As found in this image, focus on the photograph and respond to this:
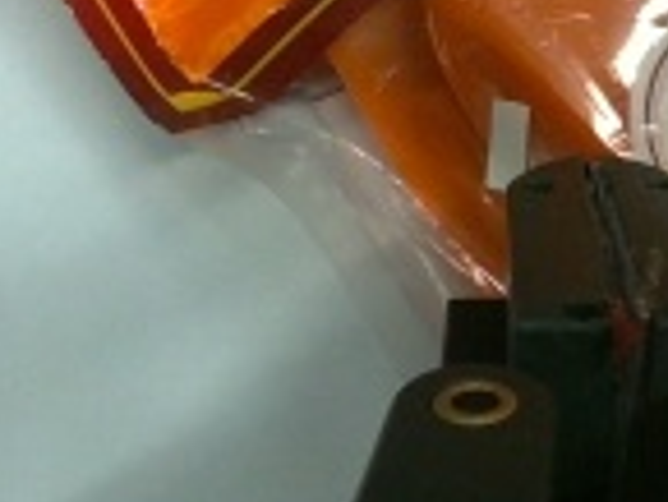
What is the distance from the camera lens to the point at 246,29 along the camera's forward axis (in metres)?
0.125

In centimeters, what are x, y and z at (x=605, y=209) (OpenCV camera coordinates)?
(2.6, -0.4, 9.1)

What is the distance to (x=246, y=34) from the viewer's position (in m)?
0.125

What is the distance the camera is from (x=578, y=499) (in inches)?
3.08

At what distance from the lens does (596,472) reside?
78mm

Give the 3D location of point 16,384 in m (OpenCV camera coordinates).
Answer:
(-0.046, 0.019, 0.157)

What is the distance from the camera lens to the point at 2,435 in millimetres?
154

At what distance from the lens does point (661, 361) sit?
0.074m

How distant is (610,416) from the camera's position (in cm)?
7.7

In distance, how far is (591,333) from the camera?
76 mm

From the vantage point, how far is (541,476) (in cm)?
6.3

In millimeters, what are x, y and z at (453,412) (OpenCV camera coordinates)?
(9, 11, 71)
